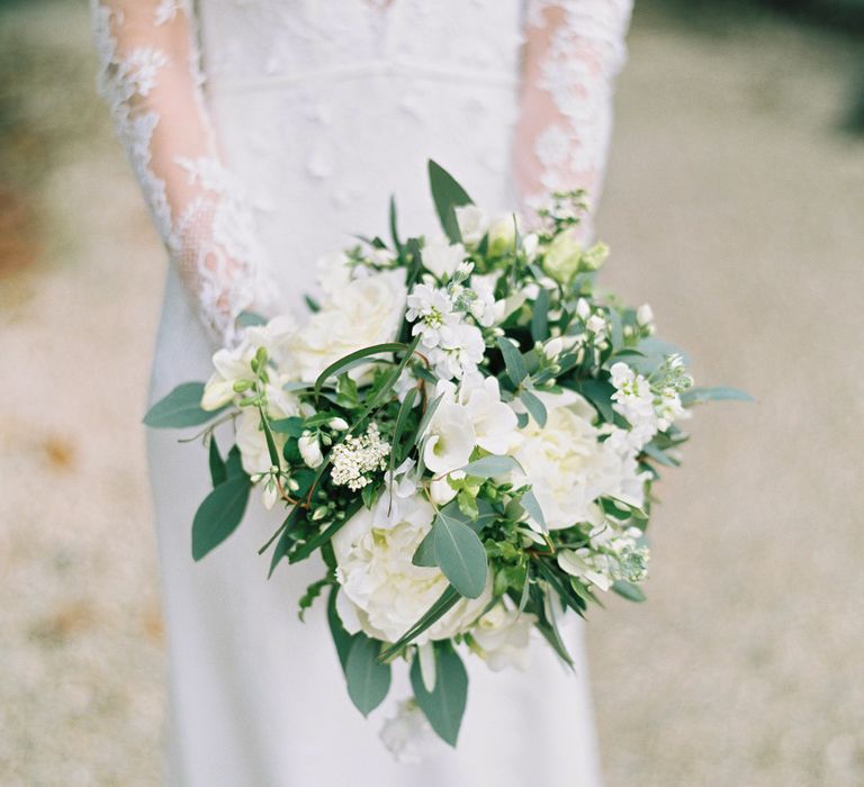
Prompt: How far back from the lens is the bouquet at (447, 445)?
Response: 89.6 centimeters

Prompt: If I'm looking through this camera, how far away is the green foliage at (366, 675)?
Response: 99.5 centimeters

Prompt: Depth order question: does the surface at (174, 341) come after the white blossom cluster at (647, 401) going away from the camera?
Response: Yep

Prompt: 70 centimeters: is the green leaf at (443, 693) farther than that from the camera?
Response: Yep

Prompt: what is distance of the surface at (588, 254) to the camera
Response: 105.0 centimeters

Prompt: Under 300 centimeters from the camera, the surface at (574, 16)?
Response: Yep

